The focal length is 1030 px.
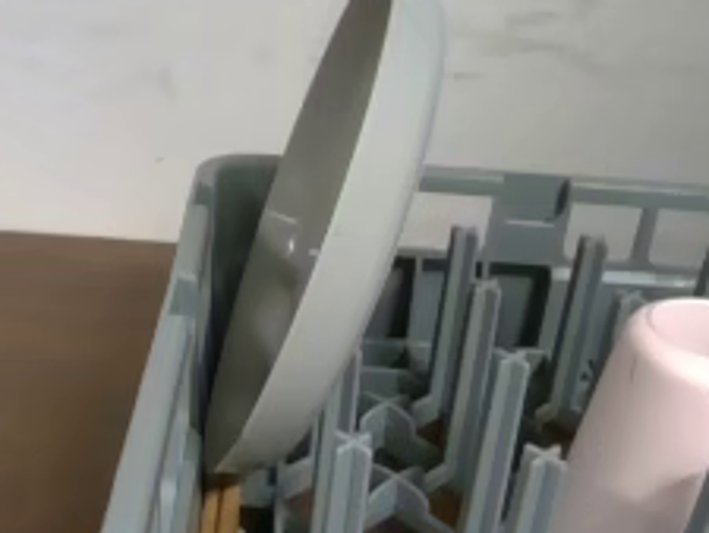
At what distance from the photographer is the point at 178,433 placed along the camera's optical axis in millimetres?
293

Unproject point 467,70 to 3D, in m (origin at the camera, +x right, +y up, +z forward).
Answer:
(0.062, 0.108, 0.592)

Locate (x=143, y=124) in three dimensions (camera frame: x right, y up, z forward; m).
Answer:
(-0.123, 0.081, 0.596)

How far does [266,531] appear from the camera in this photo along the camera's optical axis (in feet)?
1.19

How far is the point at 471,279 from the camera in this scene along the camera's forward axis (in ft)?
1.49

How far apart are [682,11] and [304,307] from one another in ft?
1.29

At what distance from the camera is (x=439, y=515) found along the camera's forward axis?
0.39 meters

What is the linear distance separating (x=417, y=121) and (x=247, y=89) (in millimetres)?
332

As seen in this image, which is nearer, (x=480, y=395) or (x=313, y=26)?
(x=480, y=395)

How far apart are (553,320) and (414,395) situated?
7.9 centimetres

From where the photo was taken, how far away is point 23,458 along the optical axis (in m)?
0.41

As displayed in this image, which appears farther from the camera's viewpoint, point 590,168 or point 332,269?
point 590,168

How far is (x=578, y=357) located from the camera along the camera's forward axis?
455mm

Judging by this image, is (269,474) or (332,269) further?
(269,474)

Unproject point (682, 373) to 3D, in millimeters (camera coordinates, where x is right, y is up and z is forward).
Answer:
(94, -32, 300)

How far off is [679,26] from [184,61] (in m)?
0.27

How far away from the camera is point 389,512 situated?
0.38m

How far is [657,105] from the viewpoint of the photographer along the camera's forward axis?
60.2 cm

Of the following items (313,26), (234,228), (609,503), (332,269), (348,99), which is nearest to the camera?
(332,269)

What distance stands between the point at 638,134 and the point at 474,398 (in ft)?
0.90

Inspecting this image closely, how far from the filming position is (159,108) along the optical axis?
0.59 m

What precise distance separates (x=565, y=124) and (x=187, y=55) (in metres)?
0.22

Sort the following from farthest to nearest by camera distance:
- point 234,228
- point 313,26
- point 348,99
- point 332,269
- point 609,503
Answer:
point 313,26
point 234,228
point 348,99
point 609,503
point 332,269
